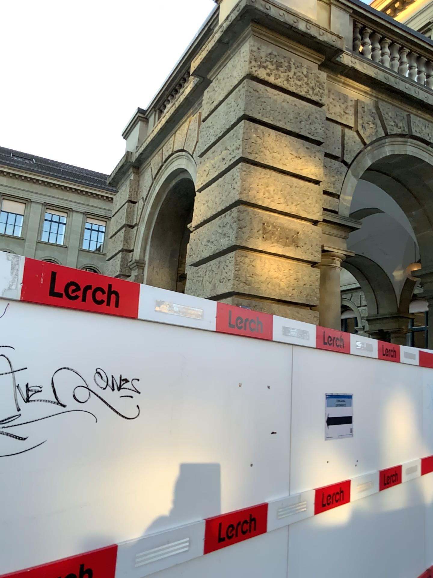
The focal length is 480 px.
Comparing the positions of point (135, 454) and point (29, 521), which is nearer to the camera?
point (29, 521)

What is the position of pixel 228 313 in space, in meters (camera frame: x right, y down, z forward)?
(0.06, 0.16, 2.44)

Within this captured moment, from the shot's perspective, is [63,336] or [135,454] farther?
[135,454]

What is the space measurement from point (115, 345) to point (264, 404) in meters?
1.08

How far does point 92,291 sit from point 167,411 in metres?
0.64

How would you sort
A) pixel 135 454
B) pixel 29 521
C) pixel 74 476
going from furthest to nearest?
1. pixel 135 454
2. pixel 74 476
3. pixel 29 521

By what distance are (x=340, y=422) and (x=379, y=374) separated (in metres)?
0.75

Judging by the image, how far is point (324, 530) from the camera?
3.07 m

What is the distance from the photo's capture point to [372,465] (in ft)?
12.2

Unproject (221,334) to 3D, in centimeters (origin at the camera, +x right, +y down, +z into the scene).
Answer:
(3, 26, 240)

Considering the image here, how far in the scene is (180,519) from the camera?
2.10 m

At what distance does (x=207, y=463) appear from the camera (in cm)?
226

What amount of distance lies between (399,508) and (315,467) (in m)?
1.58

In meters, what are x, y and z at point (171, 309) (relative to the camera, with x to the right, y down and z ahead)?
(-0.20, 0.12, 2.14)

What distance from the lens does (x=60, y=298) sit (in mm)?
1712

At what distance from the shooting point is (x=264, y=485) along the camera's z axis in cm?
261

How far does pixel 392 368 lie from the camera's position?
4109 millimetres

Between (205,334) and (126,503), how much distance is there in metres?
0.80

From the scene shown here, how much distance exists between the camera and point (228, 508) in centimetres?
237

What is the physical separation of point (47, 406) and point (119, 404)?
12.4 inches

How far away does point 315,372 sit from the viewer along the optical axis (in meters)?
3.12

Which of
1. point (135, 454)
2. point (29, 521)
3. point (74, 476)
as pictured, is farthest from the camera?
point (135, 454)
